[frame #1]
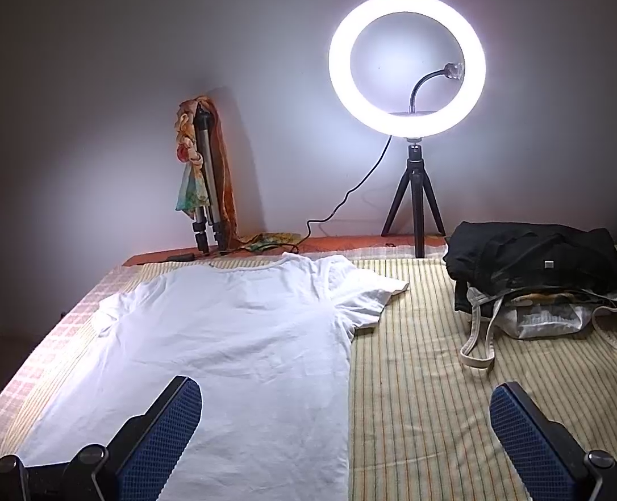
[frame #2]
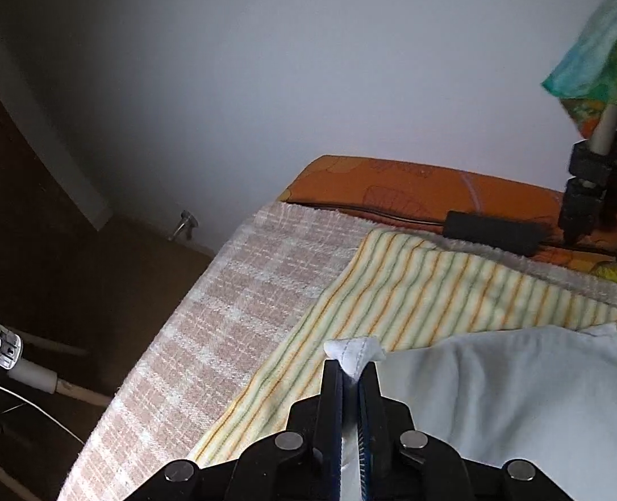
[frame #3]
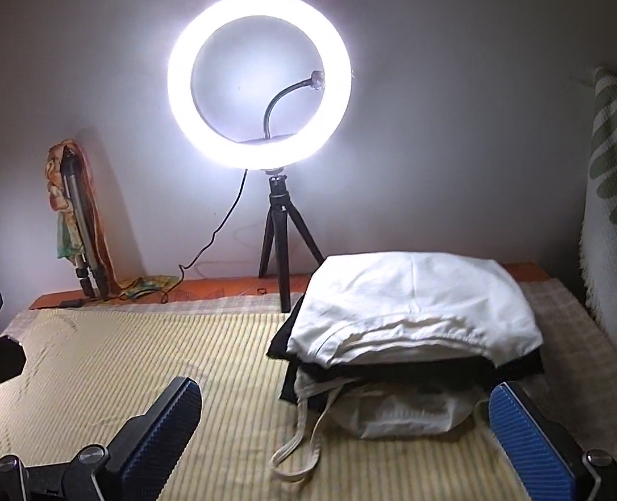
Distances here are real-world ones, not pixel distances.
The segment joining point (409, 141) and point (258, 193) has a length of 0.261 meters.
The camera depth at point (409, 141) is 0.527 meters.
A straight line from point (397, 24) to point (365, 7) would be 0.056 meters long.
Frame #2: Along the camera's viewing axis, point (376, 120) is 0.301 meters out.
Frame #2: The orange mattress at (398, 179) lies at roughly 0.304 meters from the camera.
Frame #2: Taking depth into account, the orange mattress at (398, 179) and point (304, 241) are 0.103 meters apart.
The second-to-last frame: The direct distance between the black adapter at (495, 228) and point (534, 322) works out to 0.077 meters.
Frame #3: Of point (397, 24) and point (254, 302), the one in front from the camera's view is point (397, 24).
